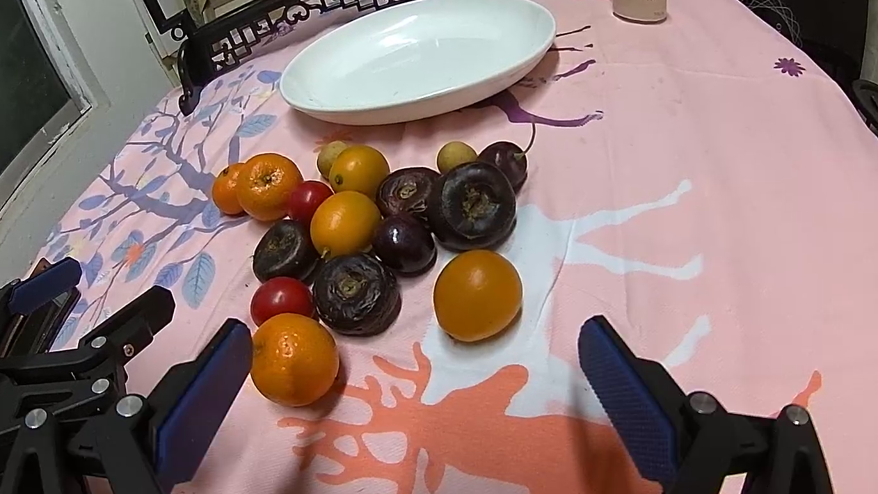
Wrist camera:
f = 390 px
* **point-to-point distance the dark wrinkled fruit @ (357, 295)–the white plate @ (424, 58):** 26.5 centimetres
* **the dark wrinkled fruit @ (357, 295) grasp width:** 4.1 centimetres
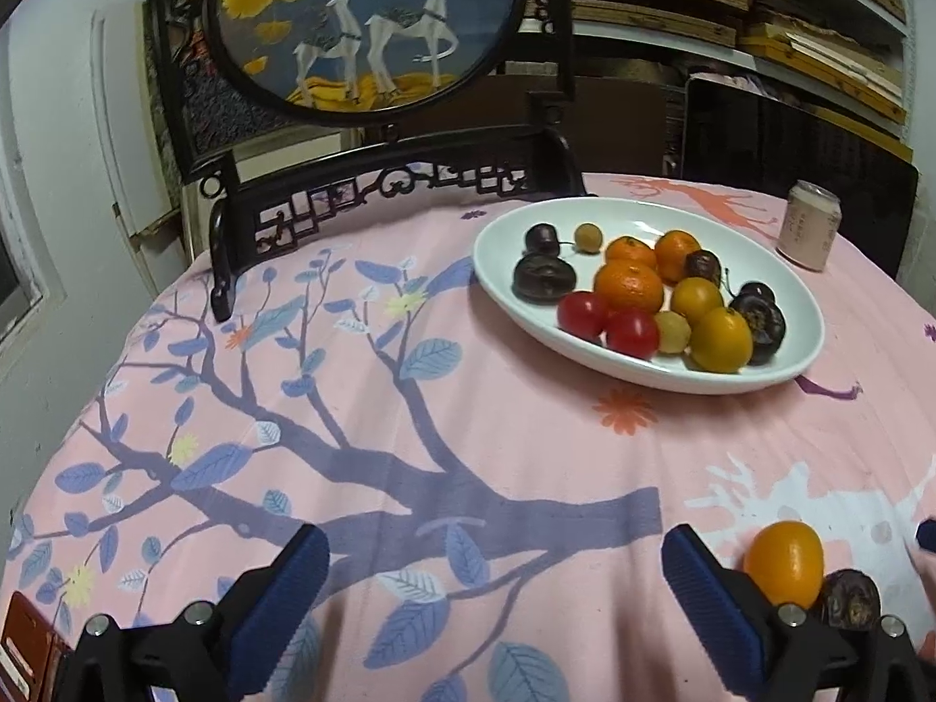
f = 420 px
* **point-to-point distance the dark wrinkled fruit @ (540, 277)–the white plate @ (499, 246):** 5.9 centimetres
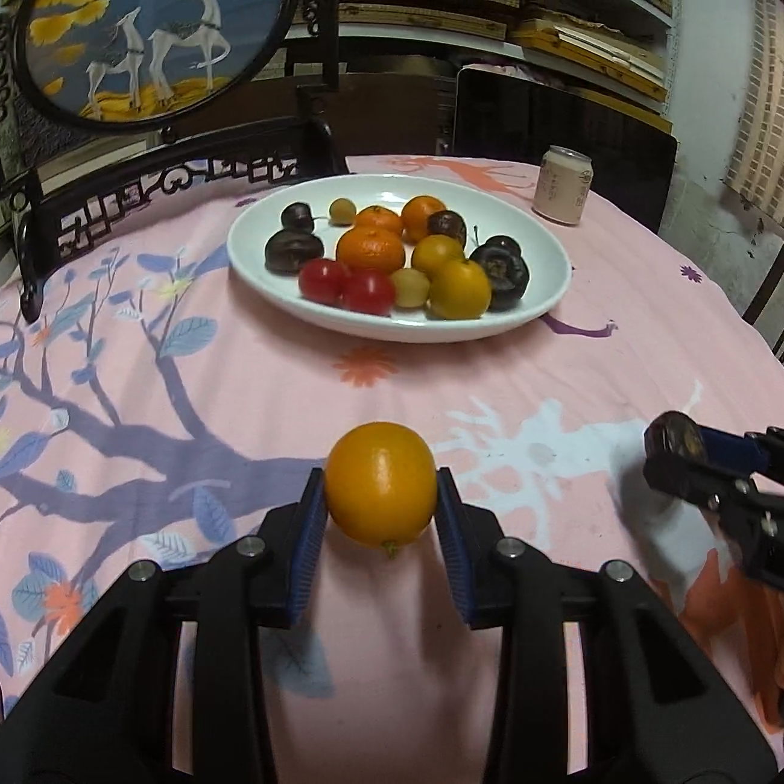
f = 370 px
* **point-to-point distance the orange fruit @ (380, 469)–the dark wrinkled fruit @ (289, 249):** 18.4 centimetres
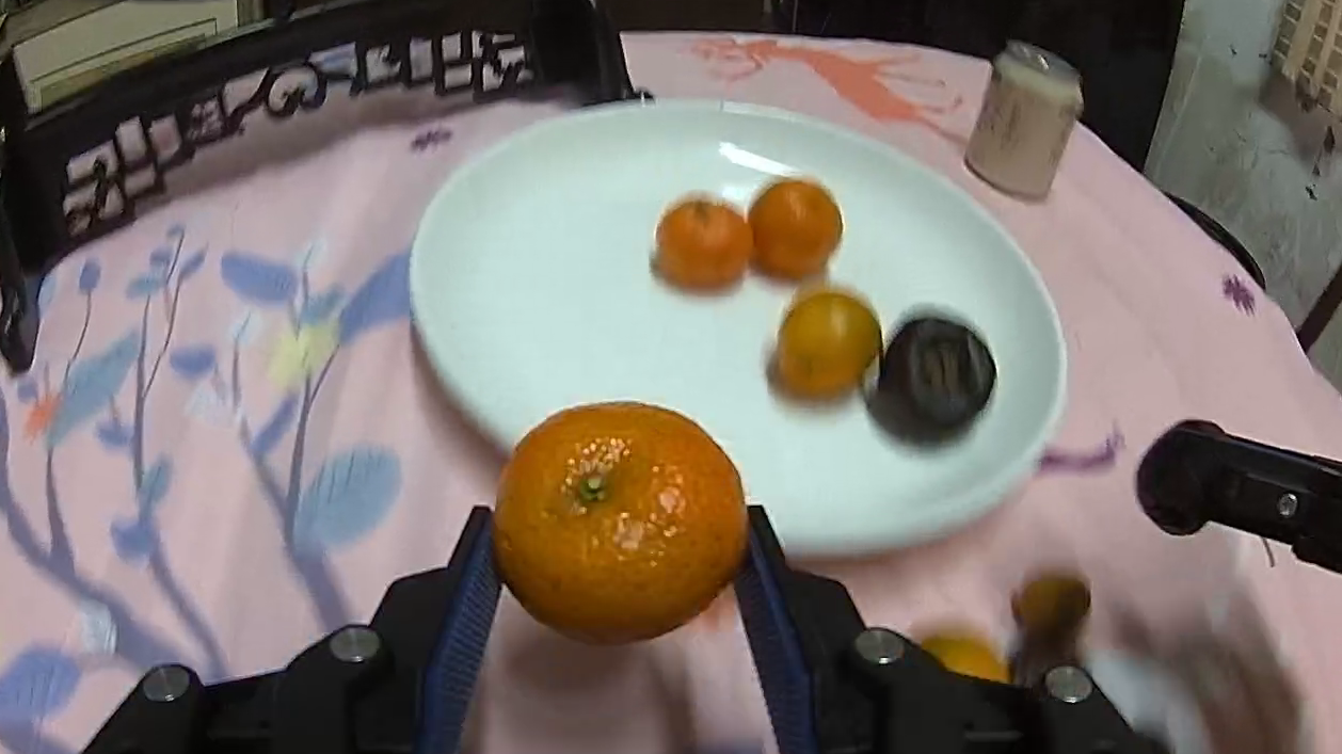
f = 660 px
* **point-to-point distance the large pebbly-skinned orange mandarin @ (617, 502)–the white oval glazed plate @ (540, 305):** 15.9 centimetres
